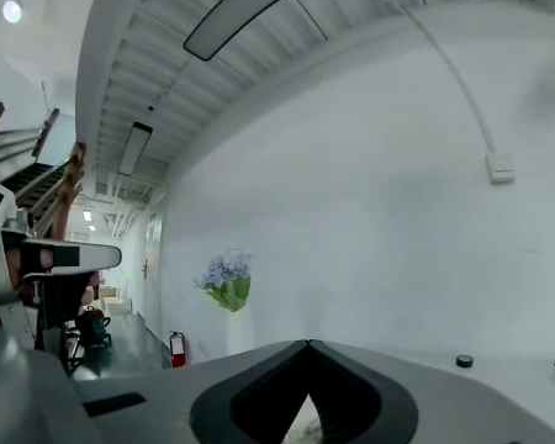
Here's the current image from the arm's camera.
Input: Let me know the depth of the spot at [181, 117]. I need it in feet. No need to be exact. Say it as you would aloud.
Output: Seven feet.
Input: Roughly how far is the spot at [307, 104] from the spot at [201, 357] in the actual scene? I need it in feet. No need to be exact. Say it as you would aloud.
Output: Six feet.
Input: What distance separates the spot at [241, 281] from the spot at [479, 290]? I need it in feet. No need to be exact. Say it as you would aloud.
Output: Two feet.
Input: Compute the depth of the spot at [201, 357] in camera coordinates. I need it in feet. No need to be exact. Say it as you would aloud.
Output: Four feet.
